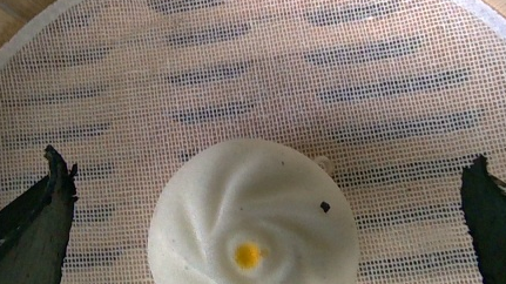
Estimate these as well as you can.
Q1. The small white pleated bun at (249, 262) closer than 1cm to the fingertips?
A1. no

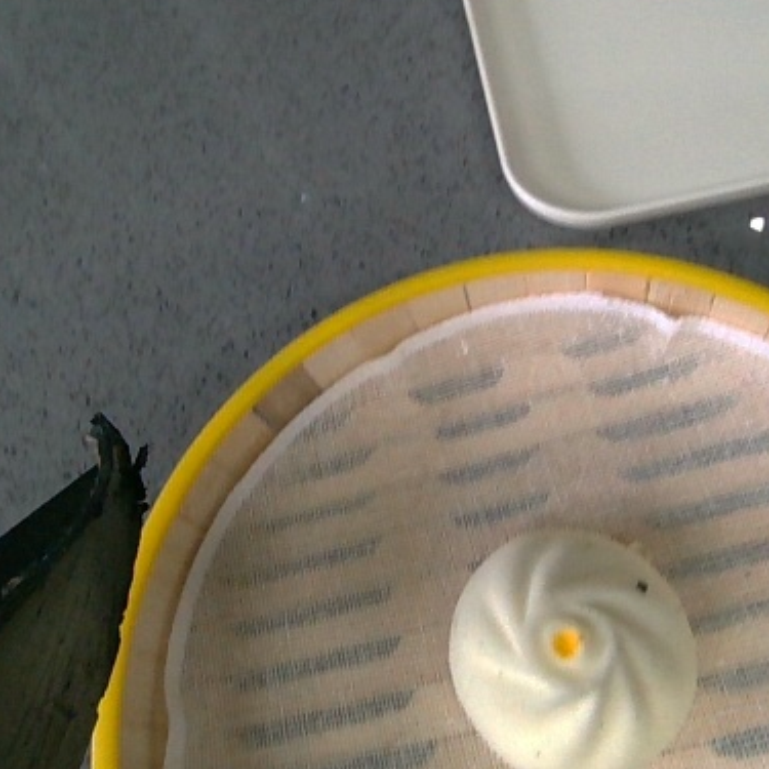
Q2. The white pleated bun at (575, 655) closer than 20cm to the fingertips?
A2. yes

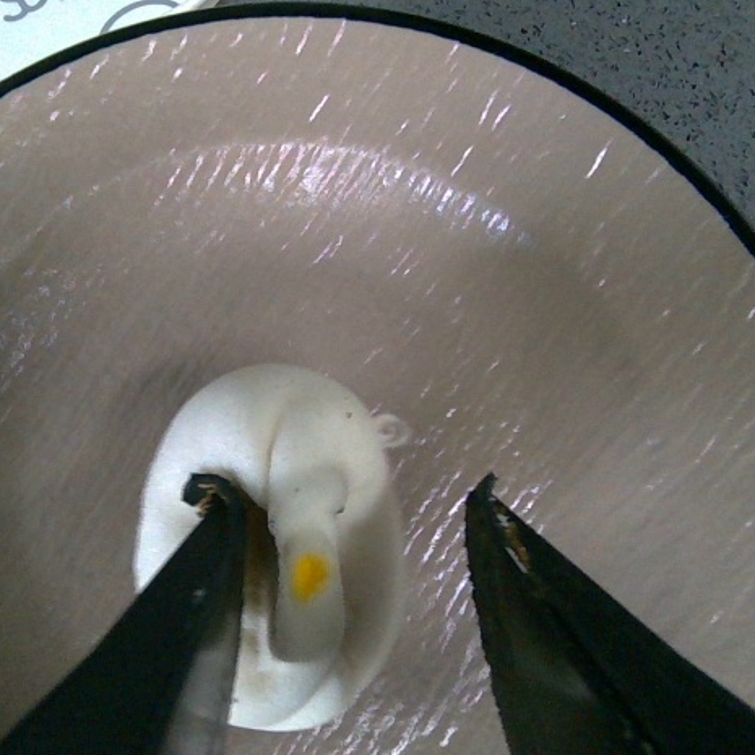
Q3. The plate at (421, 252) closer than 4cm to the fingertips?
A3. no

